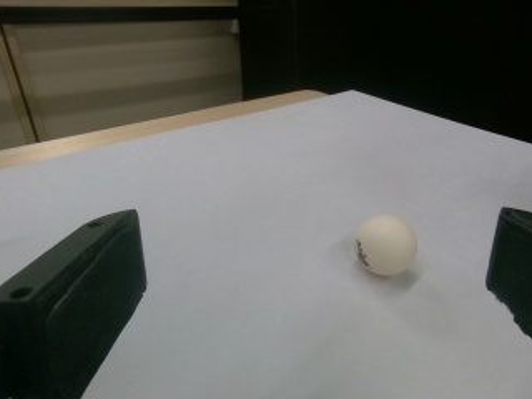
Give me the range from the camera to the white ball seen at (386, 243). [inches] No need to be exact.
9 in, roughly.
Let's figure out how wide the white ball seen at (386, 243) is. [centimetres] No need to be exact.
I'd put it at 4 cm.
